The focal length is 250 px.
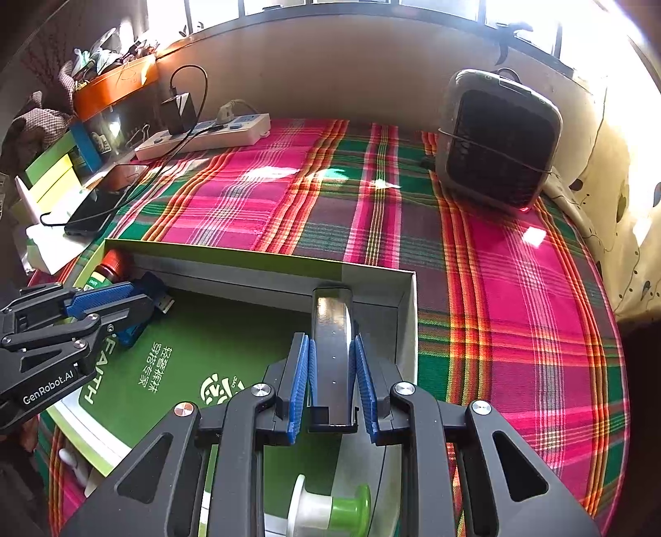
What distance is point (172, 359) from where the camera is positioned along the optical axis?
129 mm

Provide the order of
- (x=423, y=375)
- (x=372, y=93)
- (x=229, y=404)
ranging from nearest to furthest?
(x=229, y=404)
(x=423, y=375)
(x=372, y=93)

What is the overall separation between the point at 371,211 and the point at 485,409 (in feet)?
0.579

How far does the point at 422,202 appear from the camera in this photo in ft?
0.708

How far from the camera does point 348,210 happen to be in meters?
0.208

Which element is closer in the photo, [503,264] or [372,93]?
[503,264]

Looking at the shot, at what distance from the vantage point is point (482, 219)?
0.673 ft

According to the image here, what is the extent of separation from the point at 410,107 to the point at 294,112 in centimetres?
20.8

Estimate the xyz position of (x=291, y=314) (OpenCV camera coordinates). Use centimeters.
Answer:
(-2.2, 2.2, 14.9)

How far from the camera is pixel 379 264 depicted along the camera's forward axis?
17.4 centimetres

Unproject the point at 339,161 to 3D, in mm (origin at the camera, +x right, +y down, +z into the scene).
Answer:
(12, -130, 265)

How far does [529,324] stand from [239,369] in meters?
0.196

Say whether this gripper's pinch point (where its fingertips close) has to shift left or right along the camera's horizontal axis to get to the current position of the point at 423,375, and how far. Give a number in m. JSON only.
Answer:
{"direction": "right", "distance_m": 0.051}

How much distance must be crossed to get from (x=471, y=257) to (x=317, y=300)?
128mm

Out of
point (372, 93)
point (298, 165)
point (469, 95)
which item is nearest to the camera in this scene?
point (469, 95)

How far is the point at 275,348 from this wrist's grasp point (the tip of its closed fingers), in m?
0.032

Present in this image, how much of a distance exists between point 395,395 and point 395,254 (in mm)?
122

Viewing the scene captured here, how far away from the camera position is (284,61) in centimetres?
31.8

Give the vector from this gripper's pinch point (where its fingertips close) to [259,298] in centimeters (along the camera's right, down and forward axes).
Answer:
(-4.4, -2.4, 2.4)

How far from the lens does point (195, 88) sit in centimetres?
37.8

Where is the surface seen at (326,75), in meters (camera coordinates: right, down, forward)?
(-0.004, -0.337, 0.326)

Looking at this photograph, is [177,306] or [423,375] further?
[177,306]

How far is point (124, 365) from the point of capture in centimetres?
12.3

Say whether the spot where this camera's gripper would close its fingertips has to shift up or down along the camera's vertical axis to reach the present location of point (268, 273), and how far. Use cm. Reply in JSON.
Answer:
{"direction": "up", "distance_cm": 3.9}

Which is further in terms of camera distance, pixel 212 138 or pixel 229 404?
pixel 212 138

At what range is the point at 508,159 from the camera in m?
0.168

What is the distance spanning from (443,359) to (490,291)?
69 millimetres
